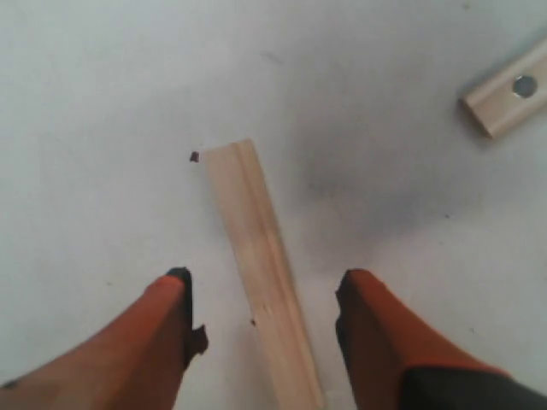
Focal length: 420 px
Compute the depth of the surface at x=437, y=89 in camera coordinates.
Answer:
roughly 15.0 cm
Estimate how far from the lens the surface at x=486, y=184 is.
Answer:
roughly 15.5 cm
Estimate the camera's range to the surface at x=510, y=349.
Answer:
roughly 16.0 cm
